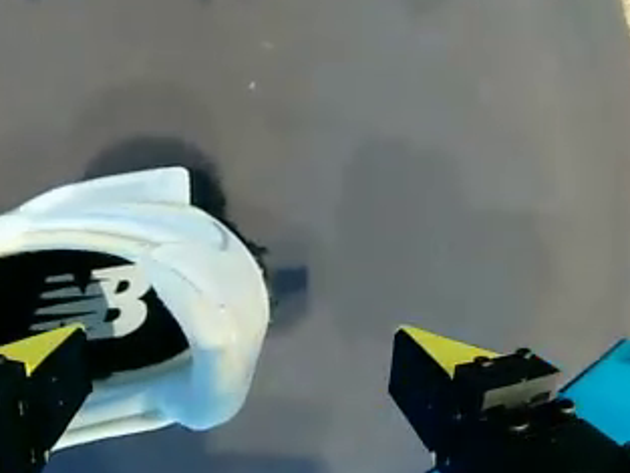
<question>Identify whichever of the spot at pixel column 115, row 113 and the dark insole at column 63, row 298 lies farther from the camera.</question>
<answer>the spot at pixel column 115, row 113</answer>
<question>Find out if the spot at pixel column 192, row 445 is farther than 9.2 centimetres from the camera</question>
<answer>yes</answer>
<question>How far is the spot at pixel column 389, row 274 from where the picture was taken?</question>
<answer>roughly 24.4 centimetres</answer>
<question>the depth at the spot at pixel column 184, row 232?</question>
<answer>roughly 11.5 centimetres</answer>
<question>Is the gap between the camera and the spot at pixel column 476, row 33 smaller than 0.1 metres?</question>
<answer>no</answer>
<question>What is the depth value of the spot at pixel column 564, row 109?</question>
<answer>roughly 28.9 centimetres</answer>
